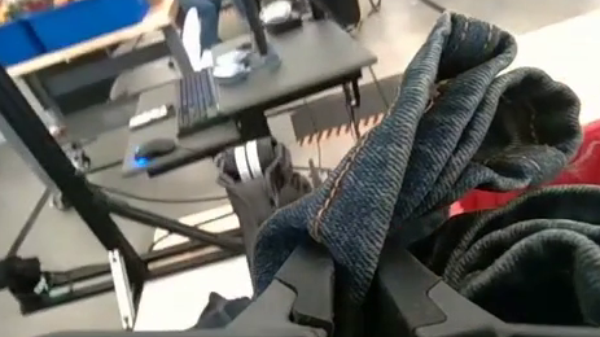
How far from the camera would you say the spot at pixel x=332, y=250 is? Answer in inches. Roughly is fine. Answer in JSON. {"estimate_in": 4}
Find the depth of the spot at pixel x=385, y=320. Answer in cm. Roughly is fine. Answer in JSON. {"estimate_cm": 8}
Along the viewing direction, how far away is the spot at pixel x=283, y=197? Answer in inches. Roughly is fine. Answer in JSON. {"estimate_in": 20}
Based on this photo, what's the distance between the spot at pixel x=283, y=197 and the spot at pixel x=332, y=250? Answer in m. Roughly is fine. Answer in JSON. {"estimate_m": 0.41}
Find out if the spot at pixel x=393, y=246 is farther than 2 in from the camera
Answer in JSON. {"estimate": true}
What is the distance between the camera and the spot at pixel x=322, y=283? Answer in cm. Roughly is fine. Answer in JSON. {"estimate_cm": 7}
